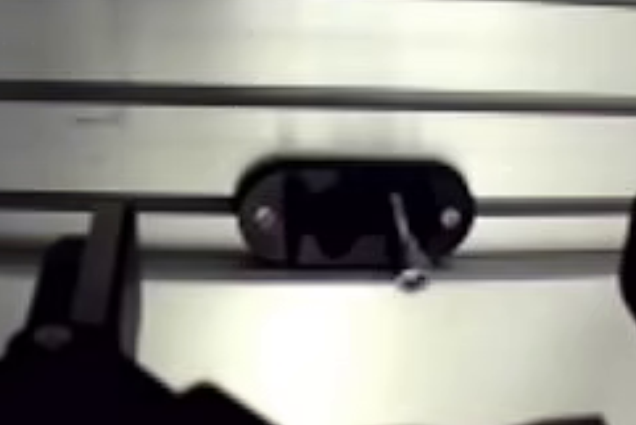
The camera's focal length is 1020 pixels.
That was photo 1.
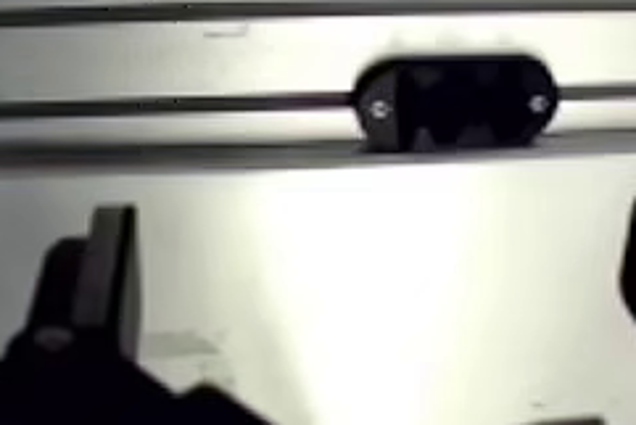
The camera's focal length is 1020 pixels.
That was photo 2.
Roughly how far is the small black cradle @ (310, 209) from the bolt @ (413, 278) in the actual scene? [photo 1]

Best guess: 5.5 centimetres.

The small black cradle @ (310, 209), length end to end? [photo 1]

It comes to about 10.5 centimetres.

